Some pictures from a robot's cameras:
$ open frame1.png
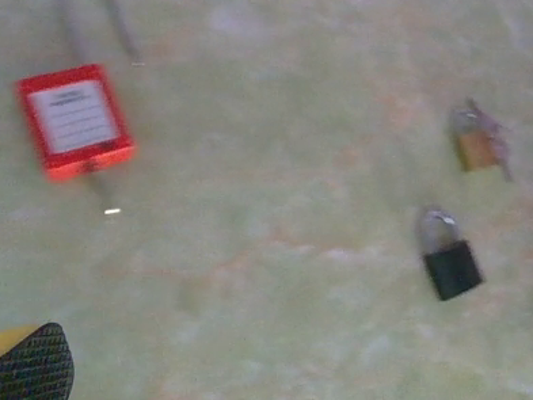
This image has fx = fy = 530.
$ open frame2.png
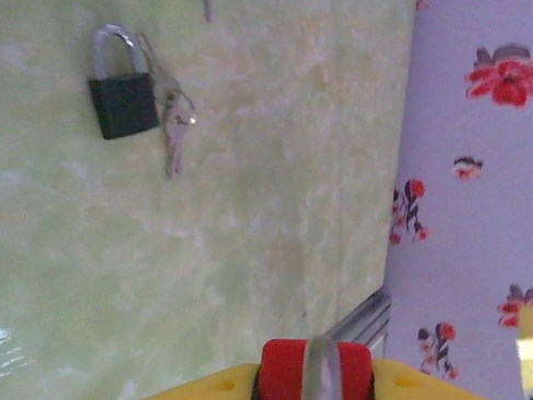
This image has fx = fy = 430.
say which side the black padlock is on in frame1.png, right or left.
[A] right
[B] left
[A] right
